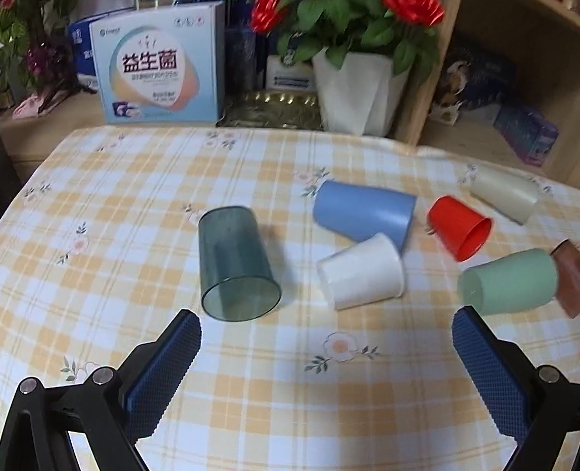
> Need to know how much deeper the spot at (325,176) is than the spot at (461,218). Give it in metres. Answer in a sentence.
How much farther the spot at (325,176) is than the spot at (461,218) from the camera: 0.119 m.
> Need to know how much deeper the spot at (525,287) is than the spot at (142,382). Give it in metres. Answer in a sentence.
How much farther the spot at (525,287) is than the spot at (142,382) from the camera: 0.181 m.
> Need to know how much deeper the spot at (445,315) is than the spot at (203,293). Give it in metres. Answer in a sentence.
How much farther the spot at (445,315) is than the spot at (203,293) from the camera: 0.051 m.
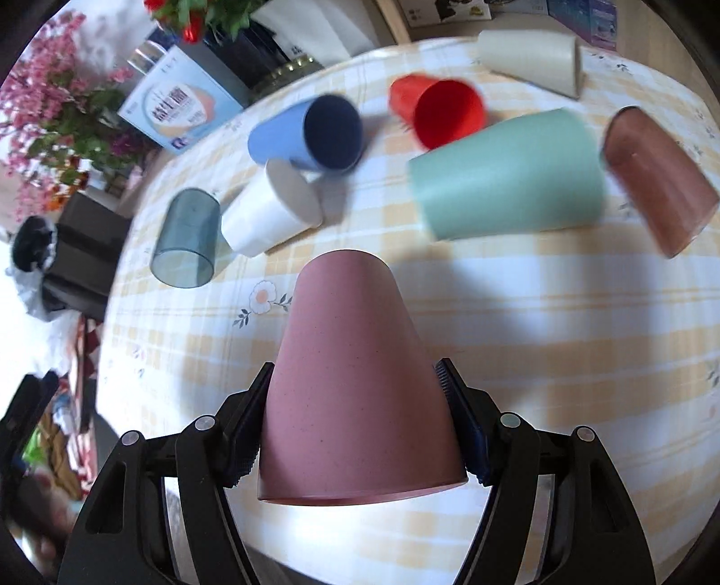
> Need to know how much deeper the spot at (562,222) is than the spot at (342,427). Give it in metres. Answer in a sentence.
How much farther the spot at (562,222) is than the spot at (342,427) from the camera: 0.052 m.
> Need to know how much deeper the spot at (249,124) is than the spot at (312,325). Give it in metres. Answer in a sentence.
How much farther the spot at (249,124) is than the spot at (312,325) from the camera: 0.263 m.
